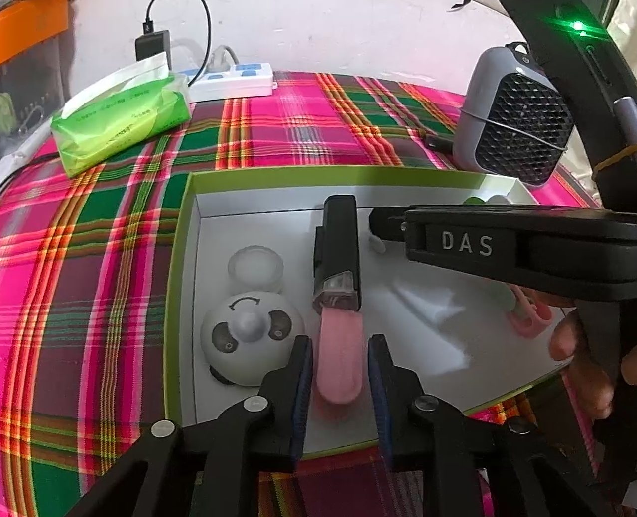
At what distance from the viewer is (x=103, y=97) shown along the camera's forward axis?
0.20 meters

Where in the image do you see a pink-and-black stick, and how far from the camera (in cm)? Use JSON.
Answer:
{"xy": [338, 296], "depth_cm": 13.1}

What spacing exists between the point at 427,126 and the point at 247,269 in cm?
30.1

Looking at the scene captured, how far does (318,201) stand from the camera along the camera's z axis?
0.633ft

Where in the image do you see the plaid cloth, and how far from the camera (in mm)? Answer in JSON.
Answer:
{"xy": [90, 247], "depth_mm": 163}

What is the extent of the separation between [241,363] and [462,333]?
11.6 centimetres

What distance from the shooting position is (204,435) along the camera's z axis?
0.07 metres

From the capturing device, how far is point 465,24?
0.38m

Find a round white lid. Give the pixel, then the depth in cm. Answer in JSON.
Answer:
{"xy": [256, 268], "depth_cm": 14.1}

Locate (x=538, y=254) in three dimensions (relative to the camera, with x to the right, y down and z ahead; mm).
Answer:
(53, -1, 60)

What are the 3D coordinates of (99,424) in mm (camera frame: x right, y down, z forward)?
(-104, 76, 100)

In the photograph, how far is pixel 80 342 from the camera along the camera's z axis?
0.12 metres

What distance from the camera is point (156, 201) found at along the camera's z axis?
19.2 centimetres

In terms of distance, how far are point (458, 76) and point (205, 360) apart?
0.60 m

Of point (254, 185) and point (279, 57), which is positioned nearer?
point (254, 185)

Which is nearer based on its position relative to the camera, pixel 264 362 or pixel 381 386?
pixel 381 386

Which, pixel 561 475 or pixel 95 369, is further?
pixel 95 369

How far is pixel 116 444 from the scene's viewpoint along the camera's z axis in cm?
9.7

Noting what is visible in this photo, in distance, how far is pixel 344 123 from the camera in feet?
0.98

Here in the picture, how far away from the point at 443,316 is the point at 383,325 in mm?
37
